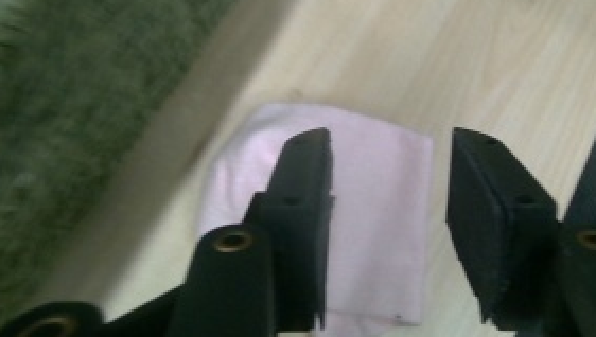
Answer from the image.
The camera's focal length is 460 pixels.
How far off is pixel (310, 242) from whoever took this picture? -> It's 3.0 inches away.
Farther one, pixel (552, 11) or pixel (204, 92)? -> My answer is pixel (552, 11).
Measure the straight-line distance from the cloth located at (378, 202) to pixel (546, 321). -> It's about 5.0 inches.
I want to know how far pixel (370, 176) is from pixel (204, 92). -> It comes to 3.1 inches.
